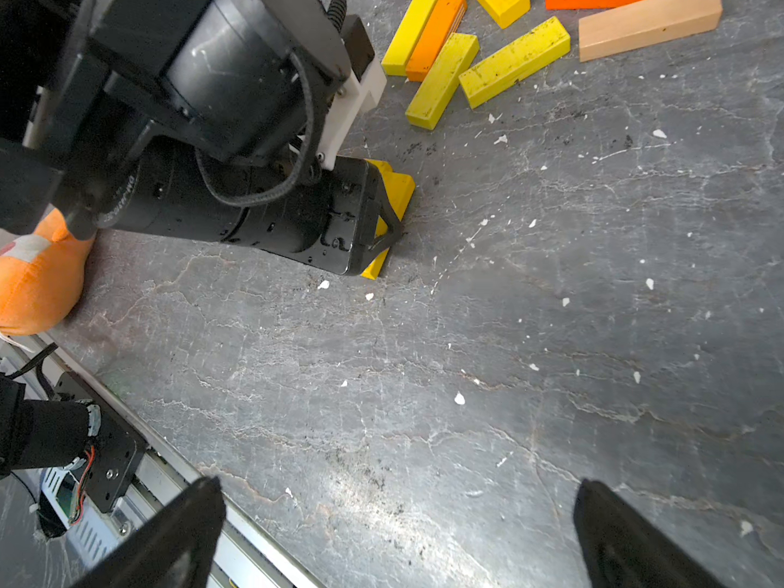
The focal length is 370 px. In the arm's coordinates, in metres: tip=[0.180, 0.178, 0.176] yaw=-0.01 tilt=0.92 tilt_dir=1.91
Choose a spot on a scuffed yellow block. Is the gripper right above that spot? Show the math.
Scuffed yellow block: at (409, 31)
Spot straight below the gripper: (508, 466)
Gap right in the picture ≈ -0.060 m
Gap up in the picture ≈ 0.382 m
Picture right, in the arm's axes = (cos(yaw), sin(yaw)) = (cos(-0.01), sin(-0.01)) = (1.000, -0.010)
Picture up, in the arm's axes = (-sin(yaw), cos(yaw)) = (0.010, 1.000)
Move = gap right × picture right + gap up × picture up = -0.060 × (1.000, -0.010) + 0.382 × (0.010, 1.000) = (-0.056, 0.383) m
Goal = tip + move = (0.180, 0.178) + (-0.056, 0.383) = (0.124, 0.561) m
Length of the move = √((-0.056)² + 0.383²) = 0.387 m
Lined up (within 0.02 m)? 0.387 ≥ 0.02, so no
